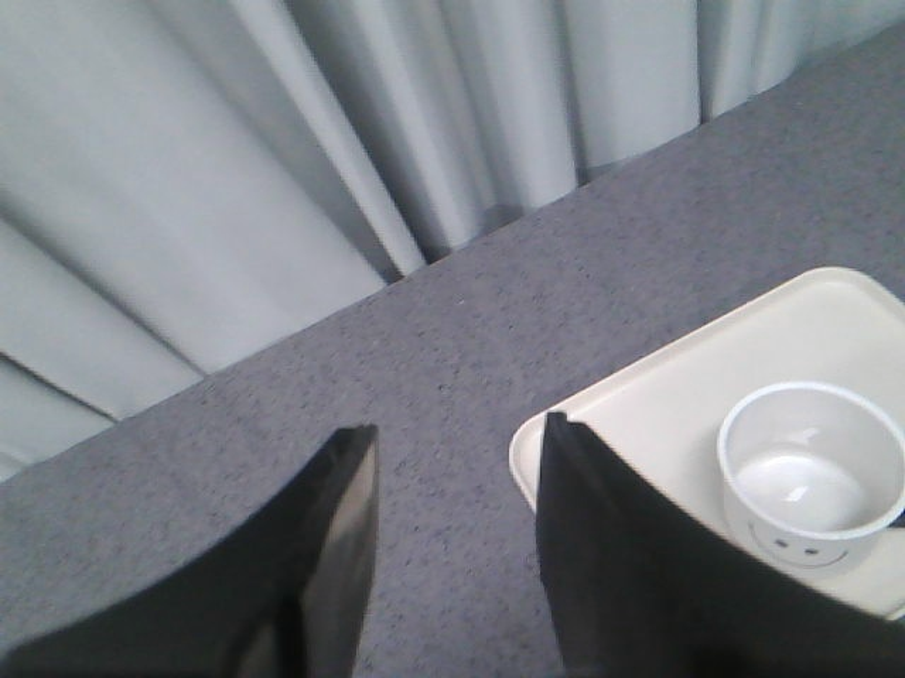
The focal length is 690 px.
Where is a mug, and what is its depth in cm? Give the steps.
Pixel: (812, 455)
Edges: (810, 382), (810, 577)
Span in the image = 577 - 382 = 195 px
Real span: about 11.8 cm
Distance = focal length * real span / span in the image = 690 * 11.8 / 195 = 41.8 cm
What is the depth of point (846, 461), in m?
0.43
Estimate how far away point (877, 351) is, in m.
0.49
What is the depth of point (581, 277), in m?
0.61
